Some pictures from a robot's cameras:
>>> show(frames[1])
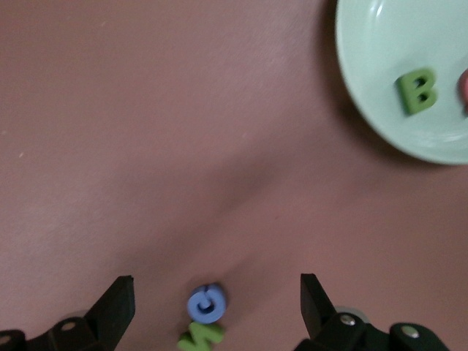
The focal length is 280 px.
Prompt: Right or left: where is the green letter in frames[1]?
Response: right

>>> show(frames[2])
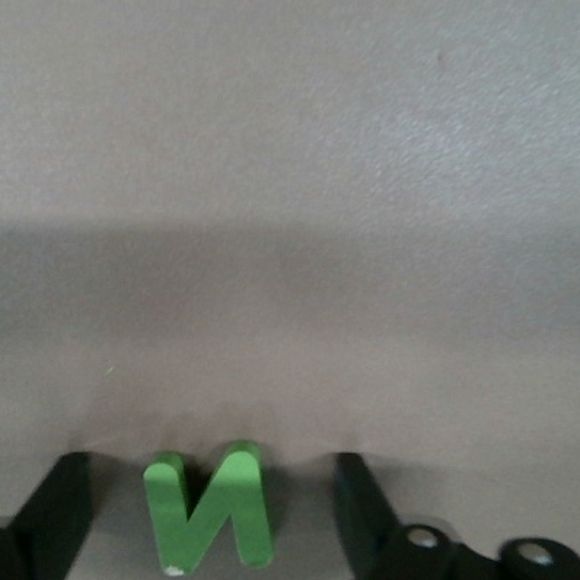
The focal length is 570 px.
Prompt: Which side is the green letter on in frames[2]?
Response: left

